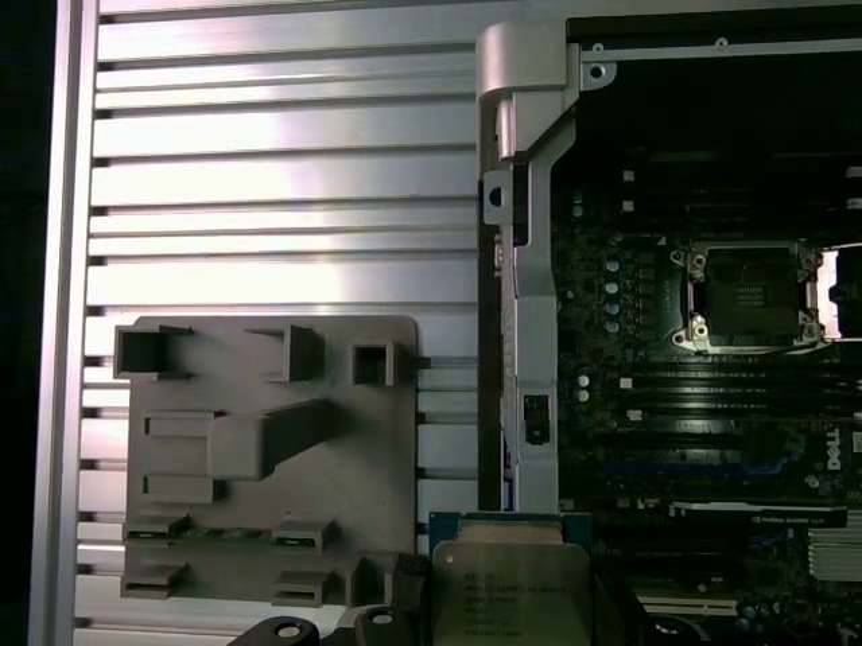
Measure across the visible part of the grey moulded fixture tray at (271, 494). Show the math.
True span ≈ 21.2 cm
Opposite edges: (129, 461), (415, 461)
Apparent span = 415 − 129 = 286 px
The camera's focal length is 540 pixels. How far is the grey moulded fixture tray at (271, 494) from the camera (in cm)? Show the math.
Distance = focal length × true span ÷ apparent span = 540 × 21.2 ÷ 286 = 40.0 cm
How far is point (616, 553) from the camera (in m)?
0.342
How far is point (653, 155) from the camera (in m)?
0.344
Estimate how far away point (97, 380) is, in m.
0.410
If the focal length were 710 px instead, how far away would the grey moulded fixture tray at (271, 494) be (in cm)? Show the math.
Distance = focal length × true span ÷ apparent span = 710 × 21.2 ÷ 286 = 52.6 cm
